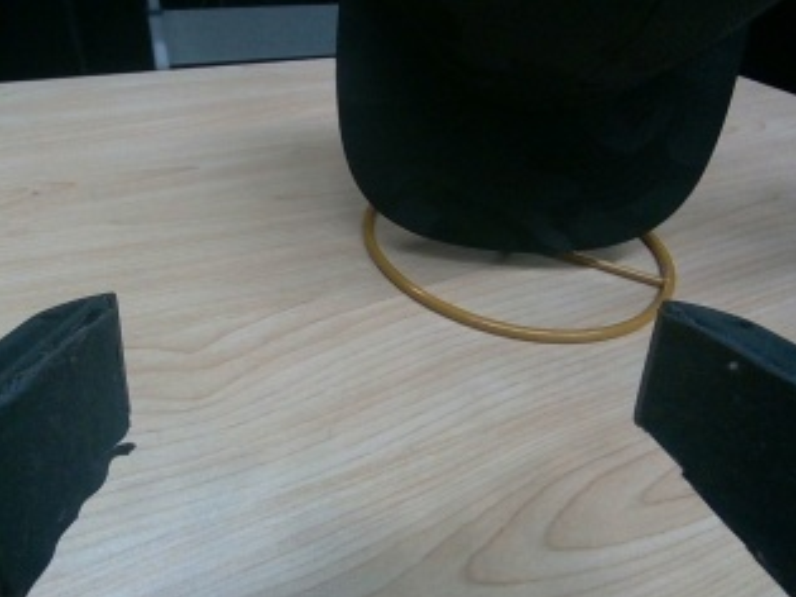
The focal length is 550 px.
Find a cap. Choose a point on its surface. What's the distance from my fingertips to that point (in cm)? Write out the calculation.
Where the fingertips would meet: pixel (378, 337), depth ≈ 11.4 cm
Cap: pixel (542, 122), depth ≈ 23.6 cm
Forward = object depth - fingertip depth = 23.6 - 11.4 = 12.2 cm
Right of the fingertips ≈ 8.1 cm
Down from the fingertips ≈ -8.5 cm
Distance = √(forward² + right² + down²) = √(12.2² + 8.1² + (-8.5)²) = 16.9 cm
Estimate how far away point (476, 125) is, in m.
0.237
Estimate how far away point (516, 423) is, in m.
0.200
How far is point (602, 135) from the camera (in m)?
0.240
